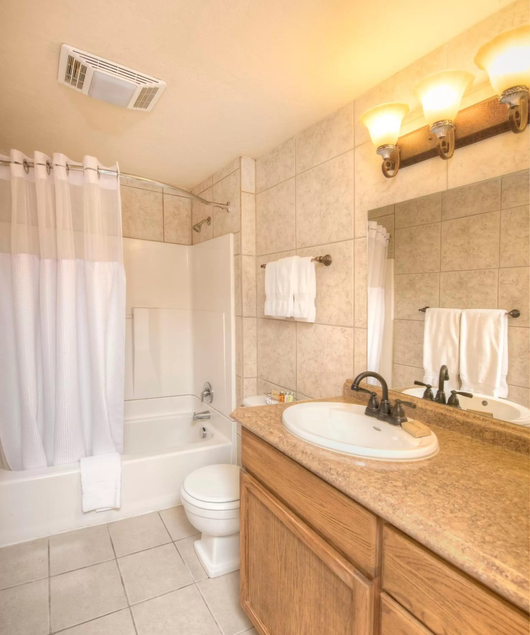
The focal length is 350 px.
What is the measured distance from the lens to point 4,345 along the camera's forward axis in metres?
1.91

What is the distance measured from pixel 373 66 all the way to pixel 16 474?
102 inches

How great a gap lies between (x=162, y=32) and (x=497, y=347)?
5.21 feet

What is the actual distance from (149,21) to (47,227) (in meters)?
1.18

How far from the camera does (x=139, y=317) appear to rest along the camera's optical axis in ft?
9.39

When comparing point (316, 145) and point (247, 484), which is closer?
point (247, 484)

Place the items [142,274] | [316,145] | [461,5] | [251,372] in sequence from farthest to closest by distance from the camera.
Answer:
[142,274]
[251,372]
[316,145]
[461,5]

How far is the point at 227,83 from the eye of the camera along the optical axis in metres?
1.56

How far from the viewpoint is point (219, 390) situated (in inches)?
103

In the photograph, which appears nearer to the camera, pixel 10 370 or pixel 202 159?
pixel 10 370

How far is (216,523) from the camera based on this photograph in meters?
1.66

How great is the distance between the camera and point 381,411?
1.27 metres

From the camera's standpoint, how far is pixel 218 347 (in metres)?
2.61

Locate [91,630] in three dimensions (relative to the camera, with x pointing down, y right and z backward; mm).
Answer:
(1231, -682, -1391)

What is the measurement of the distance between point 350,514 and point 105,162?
2606 millimetres

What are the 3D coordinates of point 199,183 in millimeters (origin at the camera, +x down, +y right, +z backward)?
(-1102, -539, -2908)

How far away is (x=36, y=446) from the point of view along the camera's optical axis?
1.95 m

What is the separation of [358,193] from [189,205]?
1895 millimetres

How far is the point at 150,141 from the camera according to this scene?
2.12 meters

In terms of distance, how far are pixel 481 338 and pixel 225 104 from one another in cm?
154

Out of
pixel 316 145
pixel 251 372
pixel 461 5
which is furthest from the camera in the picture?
pixel 251 372

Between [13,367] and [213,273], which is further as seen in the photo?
[213,273]

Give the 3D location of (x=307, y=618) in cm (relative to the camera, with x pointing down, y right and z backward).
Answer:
(86, 12, -102)
